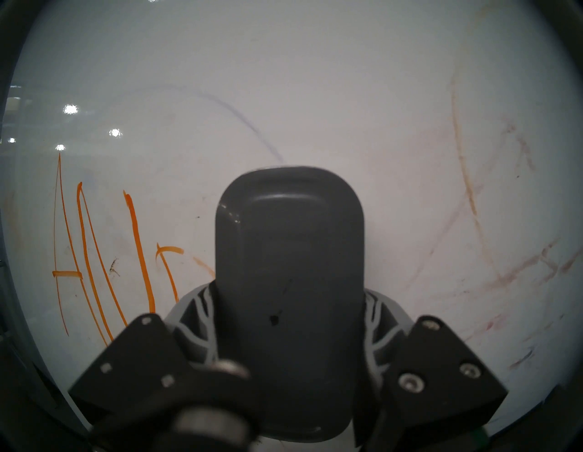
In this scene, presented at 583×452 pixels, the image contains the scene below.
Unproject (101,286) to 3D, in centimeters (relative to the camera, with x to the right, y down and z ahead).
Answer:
(-13.8, 4.8, 14.3)

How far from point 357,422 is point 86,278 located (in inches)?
7.84

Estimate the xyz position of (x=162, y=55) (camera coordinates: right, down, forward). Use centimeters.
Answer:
(-7.0, -9.1, 10.5)

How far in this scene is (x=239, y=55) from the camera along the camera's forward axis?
9.7 cm

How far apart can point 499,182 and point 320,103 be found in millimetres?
88

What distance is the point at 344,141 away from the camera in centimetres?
9.5

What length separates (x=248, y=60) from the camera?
97mm

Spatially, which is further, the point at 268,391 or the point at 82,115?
the point at 82,115

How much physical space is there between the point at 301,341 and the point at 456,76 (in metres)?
0.13

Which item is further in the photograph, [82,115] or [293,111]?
[82,115]

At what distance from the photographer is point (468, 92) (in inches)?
3.16

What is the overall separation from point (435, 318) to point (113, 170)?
7.18 inches

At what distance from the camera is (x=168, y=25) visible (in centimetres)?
10.1

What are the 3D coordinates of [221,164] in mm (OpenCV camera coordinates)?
(-33, -28, 109)

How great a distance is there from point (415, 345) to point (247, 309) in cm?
6.3

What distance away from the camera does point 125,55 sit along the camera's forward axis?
0.11 meters

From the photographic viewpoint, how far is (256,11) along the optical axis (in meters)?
0.09

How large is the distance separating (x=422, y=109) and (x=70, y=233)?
9.42 inches

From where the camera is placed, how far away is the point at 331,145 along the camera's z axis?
9.7cm

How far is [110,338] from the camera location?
15.3 centimetres

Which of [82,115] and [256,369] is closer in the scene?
[256,369]
